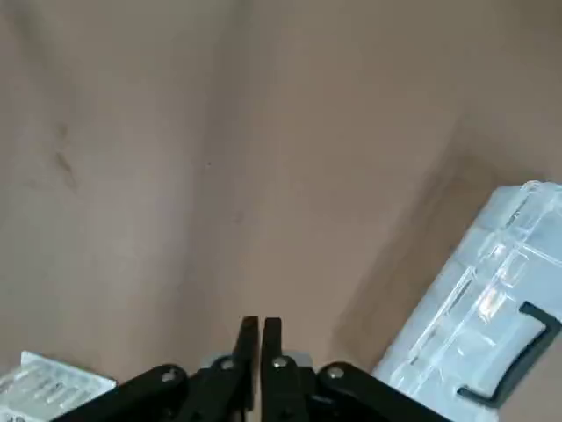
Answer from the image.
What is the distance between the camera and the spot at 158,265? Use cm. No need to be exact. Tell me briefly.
From the viewpoint of this photo, the spot at 158,265 is 59 cm away.
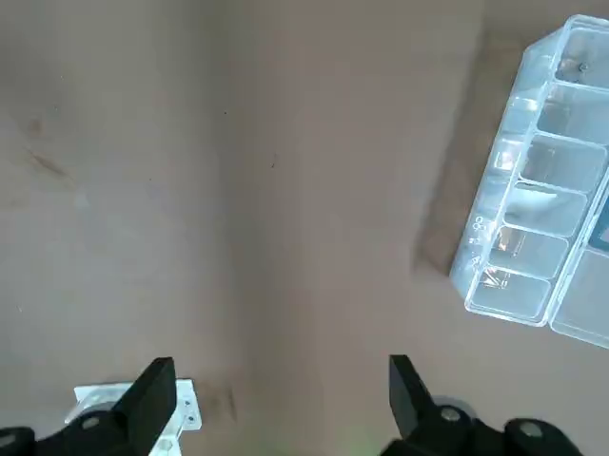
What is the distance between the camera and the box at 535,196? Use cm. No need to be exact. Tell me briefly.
From the viewpoint of this photo, the box at 535,196 is 48 cm away.
